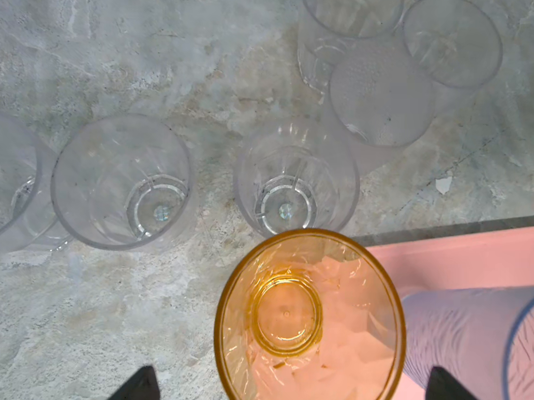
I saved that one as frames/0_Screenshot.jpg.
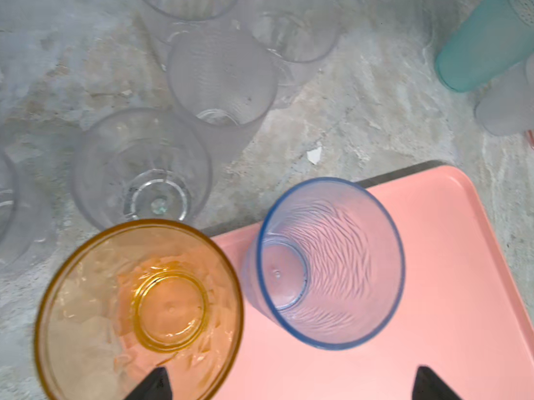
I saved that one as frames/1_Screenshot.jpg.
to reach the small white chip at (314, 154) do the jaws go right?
yes
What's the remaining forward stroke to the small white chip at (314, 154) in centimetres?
26.2
